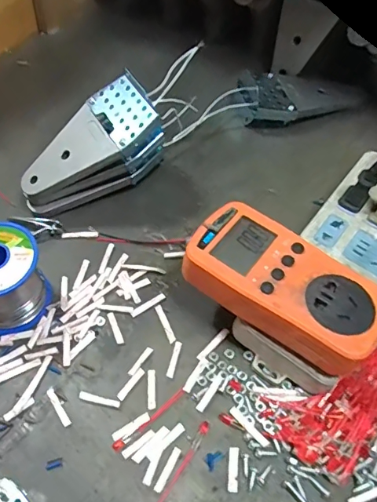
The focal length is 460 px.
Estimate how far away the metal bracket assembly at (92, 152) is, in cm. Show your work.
Edges: (28, 208), (154, 106)
Physical size ≈ 15.0 cm
Apparent size = √((154 − 28)² + (208 − 106)²) = 162 px
Depth = focal length × physical size ÷ apparent size = 460 × 15.0 ÷ 162 = 42.6 cm
